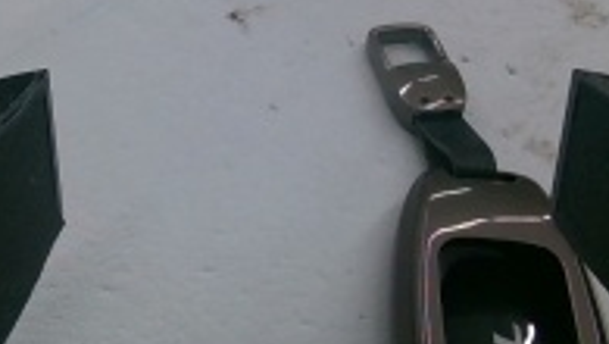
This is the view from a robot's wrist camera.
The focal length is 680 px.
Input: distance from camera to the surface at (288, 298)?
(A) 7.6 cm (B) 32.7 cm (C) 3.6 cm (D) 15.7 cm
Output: D
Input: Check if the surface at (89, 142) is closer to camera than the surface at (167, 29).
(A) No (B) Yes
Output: B
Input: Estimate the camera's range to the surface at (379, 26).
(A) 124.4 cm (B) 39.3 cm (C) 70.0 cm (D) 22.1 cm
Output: D
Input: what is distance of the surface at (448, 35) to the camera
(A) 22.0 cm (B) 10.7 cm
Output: A
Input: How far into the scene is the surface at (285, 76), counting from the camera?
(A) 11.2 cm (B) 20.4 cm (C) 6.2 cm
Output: B
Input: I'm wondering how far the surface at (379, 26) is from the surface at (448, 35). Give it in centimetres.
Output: 2.2 cm
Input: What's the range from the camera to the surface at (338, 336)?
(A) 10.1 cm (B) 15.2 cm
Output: B
